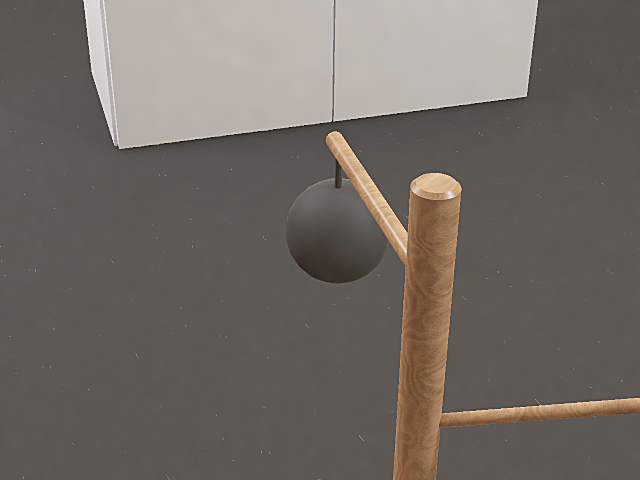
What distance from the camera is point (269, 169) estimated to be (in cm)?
120.7

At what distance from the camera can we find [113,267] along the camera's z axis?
3.417ft

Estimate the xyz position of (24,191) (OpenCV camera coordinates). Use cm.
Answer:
(-31.4, -5.2, 116.2)

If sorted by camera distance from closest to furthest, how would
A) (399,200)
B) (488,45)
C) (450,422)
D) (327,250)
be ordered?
(450,422)
(327,250)
(399,200)
(488,45)

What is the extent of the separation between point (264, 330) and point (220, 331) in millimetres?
38

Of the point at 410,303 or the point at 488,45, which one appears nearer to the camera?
the point at 410,303

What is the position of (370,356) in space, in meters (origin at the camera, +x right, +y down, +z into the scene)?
(0.043, 0.099, 0.930)

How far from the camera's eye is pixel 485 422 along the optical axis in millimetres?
489

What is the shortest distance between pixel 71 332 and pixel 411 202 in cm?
58.7

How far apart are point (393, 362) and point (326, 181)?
0.383m

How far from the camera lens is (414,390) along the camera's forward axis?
0.479 metres

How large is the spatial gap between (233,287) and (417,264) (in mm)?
584

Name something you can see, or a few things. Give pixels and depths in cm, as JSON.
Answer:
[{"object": "ball", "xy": [334, 233], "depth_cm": 55.1}]

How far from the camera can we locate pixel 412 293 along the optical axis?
1.489 feet

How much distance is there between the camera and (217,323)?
968 millimetres

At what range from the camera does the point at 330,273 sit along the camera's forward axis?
562 millimetres

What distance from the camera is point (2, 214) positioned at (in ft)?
3.682

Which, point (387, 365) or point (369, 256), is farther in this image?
point (387, 365)
